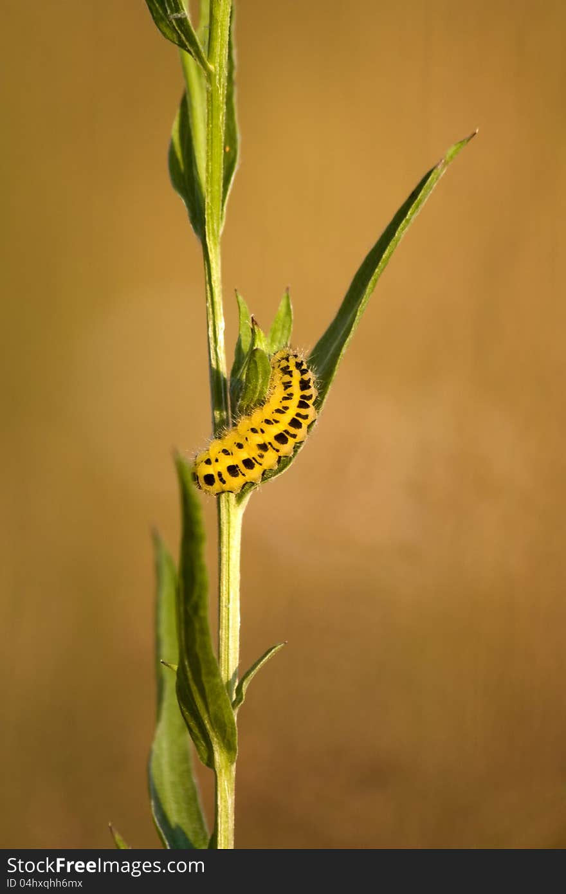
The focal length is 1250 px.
From where the picture was taken, the green leaf @ (360, 297) is about thirteen centimetres away.
The maximum extent of the green leaf @ (360, 297) is roughly five centimetres.
In camera coordinates, the caterpillar body segment has a depth of fourteen centimetres.
